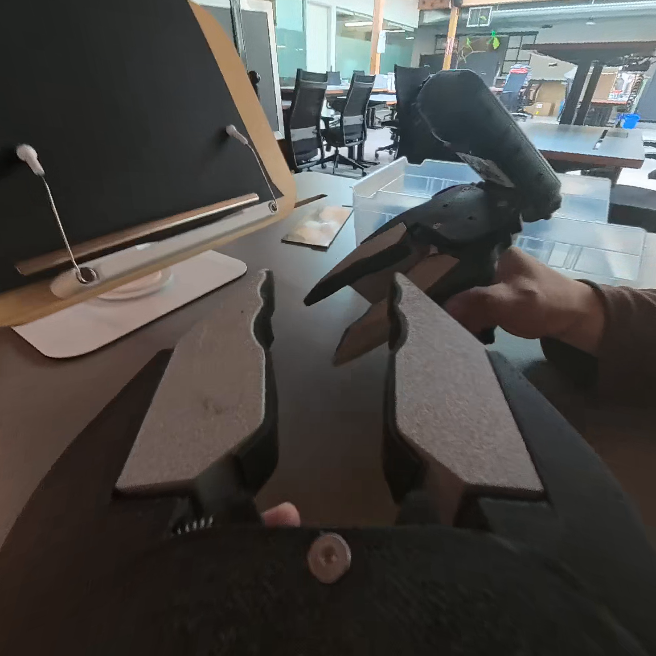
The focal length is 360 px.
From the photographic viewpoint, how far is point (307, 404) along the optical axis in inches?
10.76

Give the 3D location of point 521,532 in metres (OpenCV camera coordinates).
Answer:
(0.031, 0.032, 0.058)

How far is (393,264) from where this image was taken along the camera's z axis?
0.924 feet

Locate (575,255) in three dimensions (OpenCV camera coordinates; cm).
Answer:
(23.6, -7.1, 33.4)

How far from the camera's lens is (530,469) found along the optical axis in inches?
2.61

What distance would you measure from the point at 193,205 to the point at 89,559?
1.033ft

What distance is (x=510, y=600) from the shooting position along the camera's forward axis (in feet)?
0.16

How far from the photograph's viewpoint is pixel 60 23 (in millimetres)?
261

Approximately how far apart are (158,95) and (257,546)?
37.8cm

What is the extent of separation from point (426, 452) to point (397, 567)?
0.074ft

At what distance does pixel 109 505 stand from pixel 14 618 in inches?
0.61

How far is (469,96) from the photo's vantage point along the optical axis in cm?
18.3

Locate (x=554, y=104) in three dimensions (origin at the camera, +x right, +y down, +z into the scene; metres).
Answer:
(2.593, -2.565, 3.893)

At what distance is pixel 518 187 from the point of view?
0.22 meters

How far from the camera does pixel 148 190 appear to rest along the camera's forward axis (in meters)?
0.29

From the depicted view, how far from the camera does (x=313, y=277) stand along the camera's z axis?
438mm

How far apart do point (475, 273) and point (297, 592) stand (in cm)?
19.7
